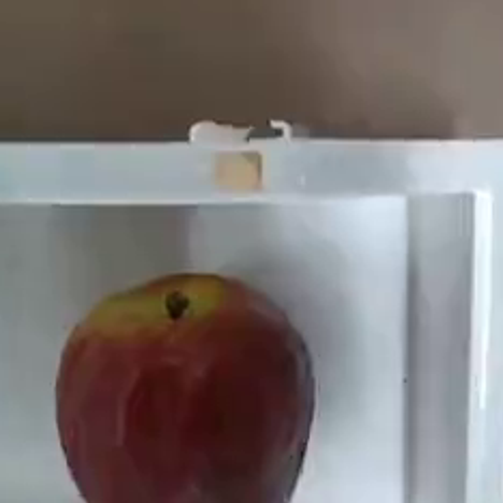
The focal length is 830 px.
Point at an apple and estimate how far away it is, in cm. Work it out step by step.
Pixel: (183, 375)
Edges: (59, 427), (308, 427)
Apparent size = 308 − 59 = 249 px
Physical size ≈ 6.9 cm
Depth = focal length × physical size ÷ apparent size = 830 × 6.9 ÷ 249 = 23.0 cm
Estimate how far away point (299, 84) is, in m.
0.261
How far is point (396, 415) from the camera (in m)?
0.282
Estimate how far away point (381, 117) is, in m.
0.262
